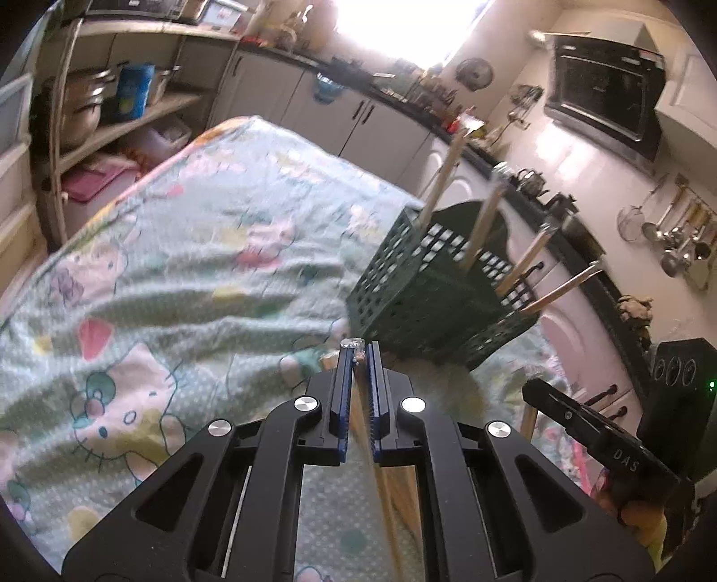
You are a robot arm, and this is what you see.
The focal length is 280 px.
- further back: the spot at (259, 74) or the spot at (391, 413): the spot at (259, 74)
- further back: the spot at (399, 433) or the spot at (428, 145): the spot at (428, 145)
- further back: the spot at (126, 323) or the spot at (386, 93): the spot at (386, 93)
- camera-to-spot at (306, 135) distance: 142 centimetres
